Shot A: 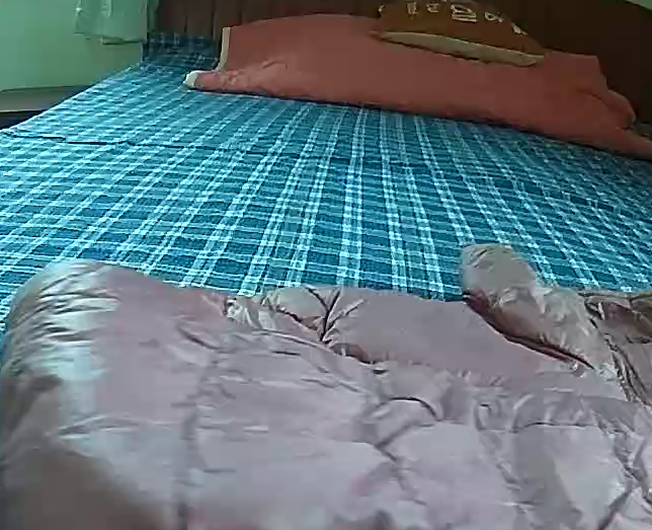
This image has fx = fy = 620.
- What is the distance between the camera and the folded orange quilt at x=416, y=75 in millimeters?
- 1327mm
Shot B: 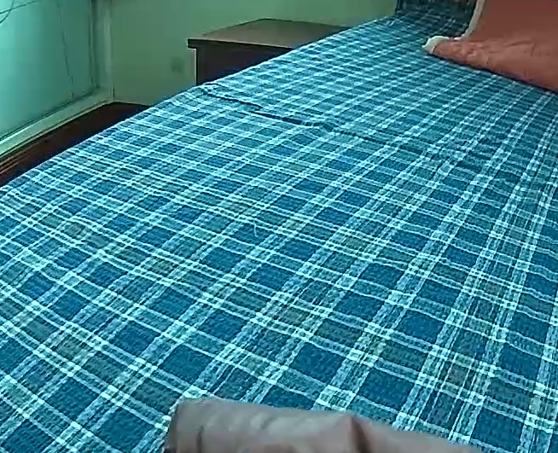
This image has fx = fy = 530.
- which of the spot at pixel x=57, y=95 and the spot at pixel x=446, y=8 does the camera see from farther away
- the spot at pixel x=57, y=95
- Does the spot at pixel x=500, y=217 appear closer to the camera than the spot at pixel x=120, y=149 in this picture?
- yes
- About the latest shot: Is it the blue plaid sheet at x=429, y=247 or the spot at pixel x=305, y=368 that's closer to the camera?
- the spot at pixel x=305, y=368
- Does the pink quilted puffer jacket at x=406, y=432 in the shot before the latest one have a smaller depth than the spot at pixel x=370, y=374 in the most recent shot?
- yes
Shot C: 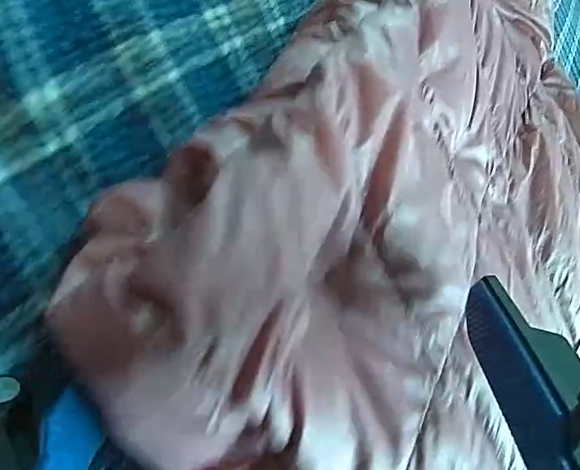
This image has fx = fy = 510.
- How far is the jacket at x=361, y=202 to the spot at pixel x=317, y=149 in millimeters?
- 16mm
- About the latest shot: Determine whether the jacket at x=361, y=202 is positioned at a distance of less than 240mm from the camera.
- yes
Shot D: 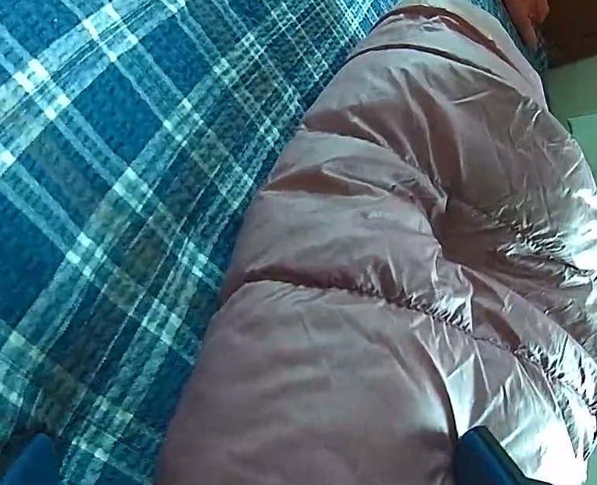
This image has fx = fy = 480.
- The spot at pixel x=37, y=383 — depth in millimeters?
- 95mm
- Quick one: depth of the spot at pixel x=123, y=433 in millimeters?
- 111mm
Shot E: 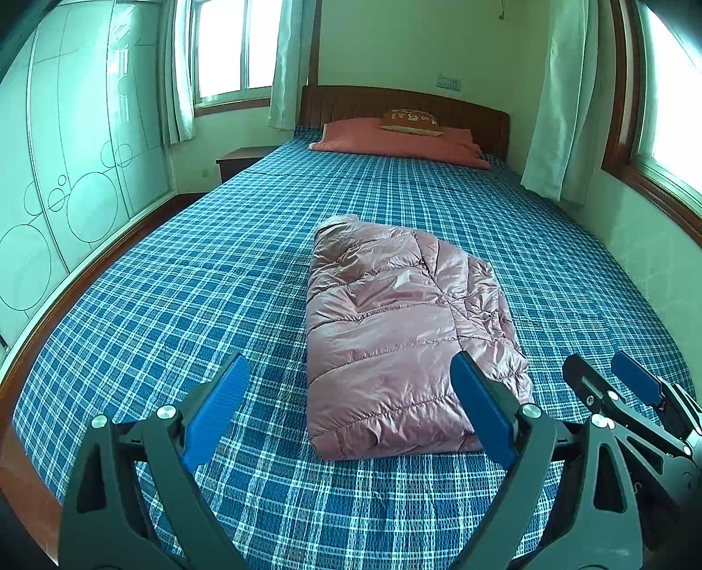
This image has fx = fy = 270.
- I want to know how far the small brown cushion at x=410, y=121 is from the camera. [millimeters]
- 1278mm
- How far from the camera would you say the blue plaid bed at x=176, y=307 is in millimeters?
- 371mm
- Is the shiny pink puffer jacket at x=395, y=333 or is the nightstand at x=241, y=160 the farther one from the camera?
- the nightstand
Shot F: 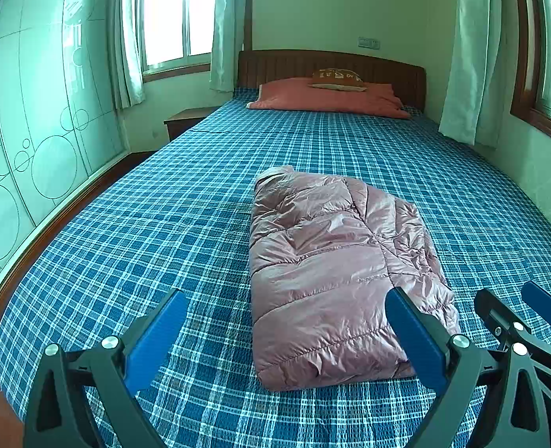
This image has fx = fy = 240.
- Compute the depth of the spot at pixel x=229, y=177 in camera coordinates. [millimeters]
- 588mm
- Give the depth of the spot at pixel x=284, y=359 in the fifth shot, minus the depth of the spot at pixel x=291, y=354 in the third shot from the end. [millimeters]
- 218mm
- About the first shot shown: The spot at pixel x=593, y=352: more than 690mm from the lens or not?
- no
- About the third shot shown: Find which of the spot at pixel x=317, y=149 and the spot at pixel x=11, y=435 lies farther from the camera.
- the spot at pixel x=317, y=149
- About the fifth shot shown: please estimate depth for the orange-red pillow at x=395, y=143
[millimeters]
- 1198mm
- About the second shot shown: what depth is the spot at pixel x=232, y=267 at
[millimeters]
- 355mm
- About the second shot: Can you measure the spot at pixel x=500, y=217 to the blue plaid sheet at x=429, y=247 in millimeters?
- 91mm
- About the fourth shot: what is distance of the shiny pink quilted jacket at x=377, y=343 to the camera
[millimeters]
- 108mm
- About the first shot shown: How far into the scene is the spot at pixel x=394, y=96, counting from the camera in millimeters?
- 1285mm
